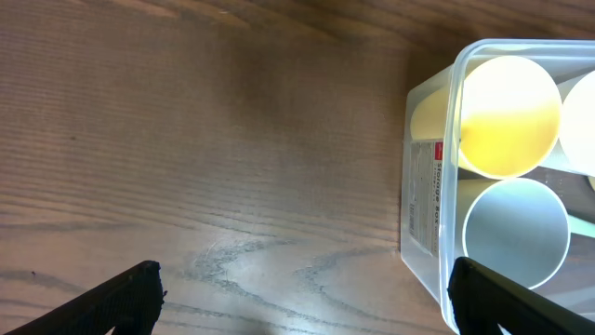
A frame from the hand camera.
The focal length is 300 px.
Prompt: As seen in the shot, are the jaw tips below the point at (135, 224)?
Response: Yes.

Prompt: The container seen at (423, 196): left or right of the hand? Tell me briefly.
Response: Easy: right.

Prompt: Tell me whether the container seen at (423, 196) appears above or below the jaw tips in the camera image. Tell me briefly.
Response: In the camera image, the container seen at (423, 196) is above the jaw tips.

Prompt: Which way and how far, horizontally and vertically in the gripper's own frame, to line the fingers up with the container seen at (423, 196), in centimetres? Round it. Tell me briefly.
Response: It's 9cm right and 5cm down in the gripper's frame.

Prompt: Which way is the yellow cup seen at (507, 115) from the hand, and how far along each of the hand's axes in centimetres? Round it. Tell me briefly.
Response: Move the gripper 16cm right, 1cm up and 15cm forward.

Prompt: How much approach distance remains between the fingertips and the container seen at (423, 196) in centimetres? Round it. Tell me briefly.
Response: That'd be 12cm.

